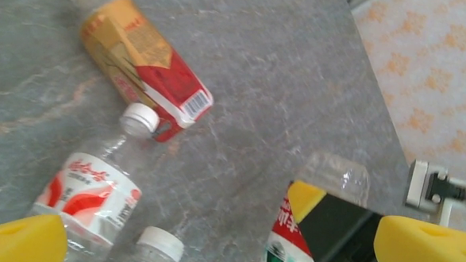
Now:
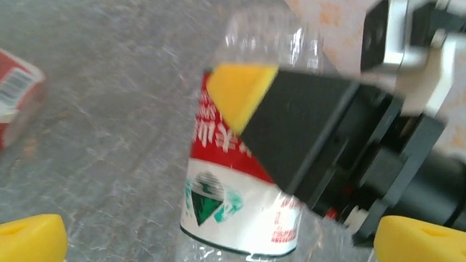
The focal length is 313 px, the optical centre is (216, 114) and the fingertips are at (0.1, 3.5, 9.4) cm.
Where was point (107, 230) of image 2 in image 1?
[204, 236]
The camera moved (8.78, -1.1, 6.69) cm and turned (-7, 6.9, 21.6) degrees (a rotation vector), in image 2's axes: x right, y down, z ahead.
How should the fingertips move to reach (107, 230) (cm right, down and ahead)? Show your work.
Same point in image 1: (204, 236)
Lens distortion: small
Corrected for the turn = (204, 236) rotated by (7, -6.9, -21.6) degrees = (205, 198)
Parallax in x = 205 - 107 = 98 px
Pixels from centre = 205 - 216 = -11 px
Depth = (focal length * move right - pixels from centre * move ahead) / parallax = (313 * 8.78 - (-11) * 6.69) / 98 = (2748.14 - (-73.59)) / 98 = 2821.73 / 98 = 28.8 cm
Right of the camera = (x - centre x) * depth / focal length = (107 - 216) * 28.8 / 313 = -10.0 cm
Down from the camera = (y - centre y) * depth / focal length = (230 - 114) * 28.8 / 313 = 10.7 cm
Offset = (right, down, depth) - fingertips = (-10.0, 10.7, 28.8) - (0.1, 3.5, 9.4) = (-10.1, 7.2, 19.4) cm
Would the fingertips close on that exact spot? no
